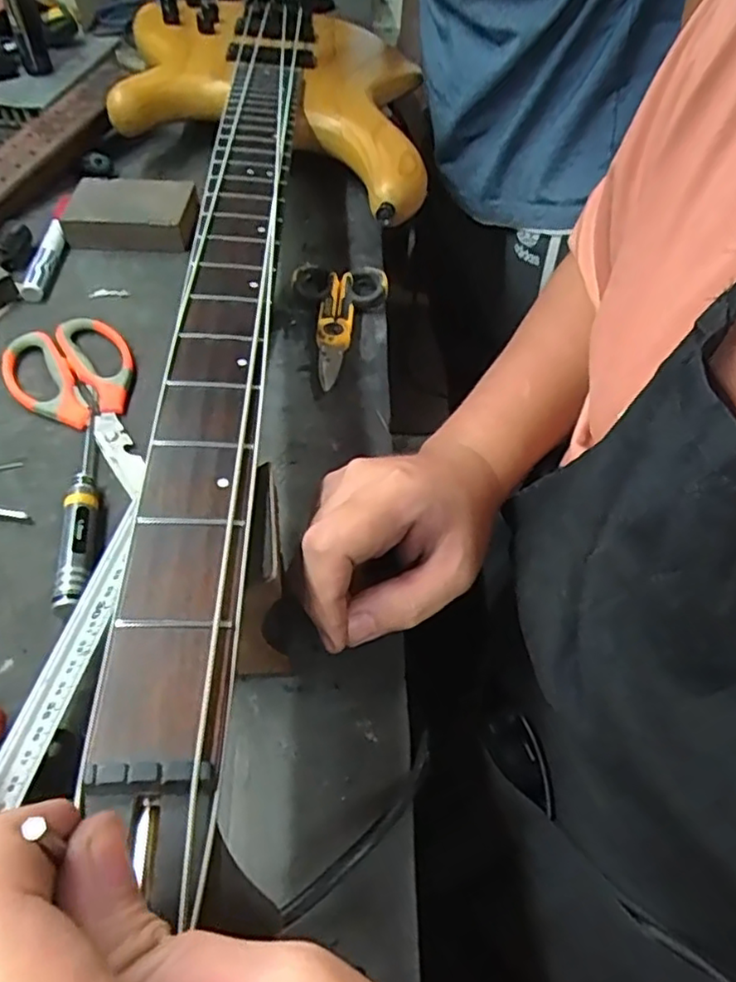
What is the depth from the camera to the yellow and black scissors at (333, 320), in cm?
48.6
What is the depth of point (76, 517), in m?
0.369
